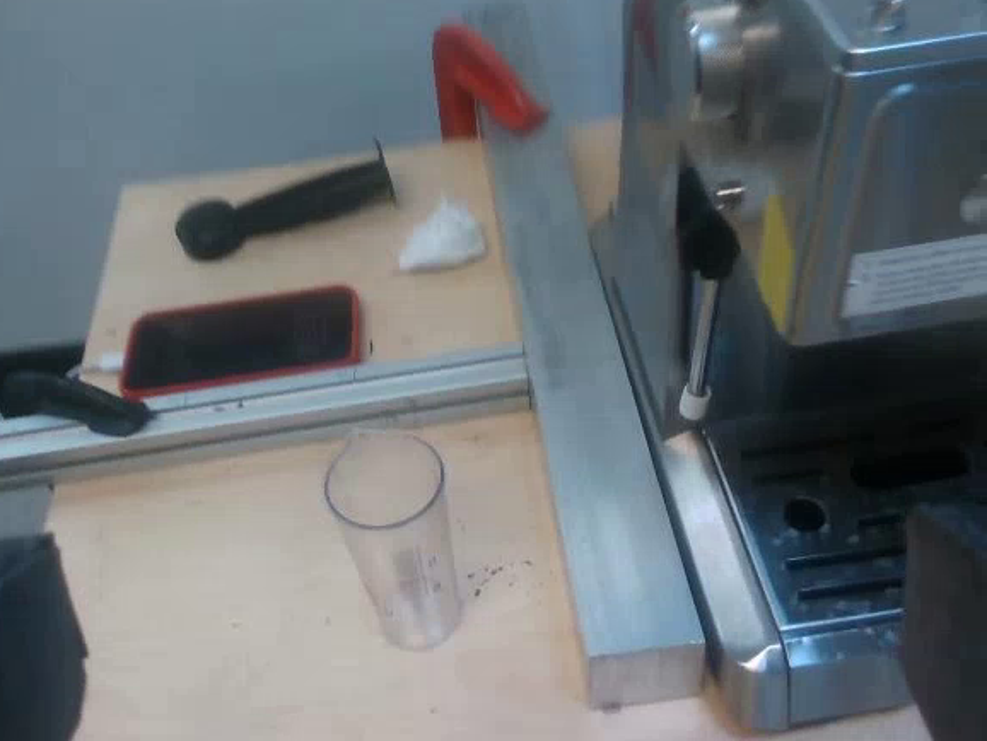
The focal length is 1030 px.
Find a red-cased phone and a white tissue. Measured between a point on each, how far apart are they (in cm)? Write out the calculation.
Red-cased phone: at (245, 340), depth ≈ 65.8 cm
White tissue: at (444, 238), depth ≈ 69.0 cm
Offset across the image ≈ 14.4 cm
Depth offset = 69.0 − 65.8 = 3.2 cm
Total distance = √(offset across the image² + depth offset²) = √(14.4² + 3.2²) = 14.8 cm
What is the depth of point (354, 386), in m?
0.605
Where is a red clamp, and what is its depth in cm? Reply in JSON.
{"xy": [484, 75], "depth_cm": 74.1}
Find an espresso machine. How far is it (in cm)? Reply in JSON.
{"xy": [851, 178], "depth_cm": 27.4}
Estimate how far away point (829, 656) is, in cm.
42.9
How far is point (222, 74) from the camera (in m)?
1.254
